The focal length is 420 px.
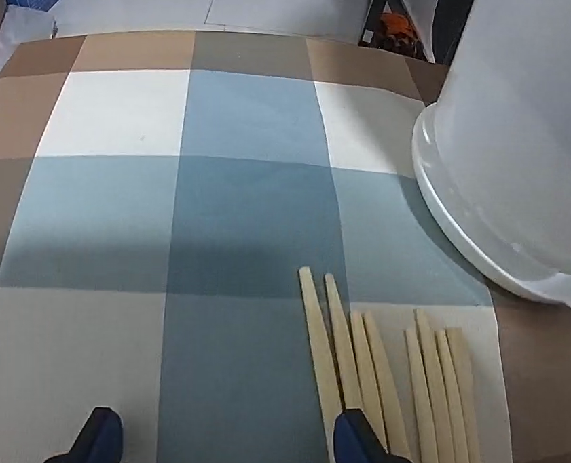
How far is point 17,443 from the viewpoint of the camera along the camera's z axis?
96mm

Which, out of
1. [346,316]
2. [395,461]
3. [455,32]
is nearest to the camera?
[395,461]

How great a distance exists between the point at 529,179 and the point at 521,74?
0.03 m

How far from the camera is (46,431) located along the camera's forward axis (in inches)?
3.96

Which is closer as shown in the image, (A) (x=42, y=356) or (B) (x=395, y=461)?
(B) (x=395, y=461)

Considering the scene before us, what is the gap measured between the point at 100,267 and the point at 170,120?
3.05 inches

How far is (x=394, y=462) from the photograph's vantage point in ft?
0.27

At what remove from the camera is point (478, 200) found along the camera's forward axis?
14.5 centimetres

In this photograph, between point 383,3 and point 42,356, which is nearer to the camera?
point 42,356

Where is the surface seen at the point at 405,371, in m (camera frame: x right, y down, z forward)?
(0.043, 0.047, 0.135)

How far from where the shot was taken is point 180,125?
0.18 metres

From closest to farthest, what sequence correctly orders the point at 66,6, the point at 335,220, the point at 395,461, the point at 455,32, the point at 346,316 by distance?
the point at 395,461
the point at 346,316
the point at 335,220
the point at 455,32
the point at 66,6

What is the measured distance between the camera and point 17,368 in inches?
4.28

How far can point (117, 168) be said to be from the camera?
0.16 m

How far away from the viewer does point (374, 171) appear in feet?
0.60

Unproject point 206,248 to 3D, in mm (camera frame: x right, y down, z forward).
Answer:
(-28, 6, 146)

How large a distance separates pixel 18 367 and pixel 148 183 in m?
0.08

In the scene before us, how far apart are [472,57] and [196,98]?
122mm

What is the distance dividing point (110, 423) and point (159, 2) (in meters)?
1.21

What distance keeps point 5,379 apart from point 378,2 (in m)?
1.04

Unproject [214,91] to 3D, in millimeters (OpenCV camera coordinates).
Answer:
(-32, -69, 194)

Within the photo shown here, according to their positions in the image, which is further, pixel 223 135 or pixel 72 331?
pixel 223 135

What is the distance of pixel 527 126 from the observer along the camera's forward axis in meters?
0.11
